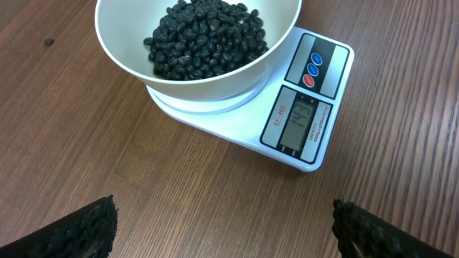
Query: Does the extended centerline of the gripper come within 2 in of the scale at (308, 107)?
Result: no
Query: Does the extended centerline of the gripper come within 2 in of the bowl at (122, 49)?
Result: no
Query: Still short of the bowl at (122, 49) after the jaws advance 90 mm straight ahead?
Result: yes
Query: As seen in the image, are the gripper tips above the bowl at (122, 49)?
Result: No.
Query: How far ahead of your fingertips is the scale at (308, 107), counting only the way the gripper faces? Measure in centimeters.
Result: Around 15.0 cm to go.
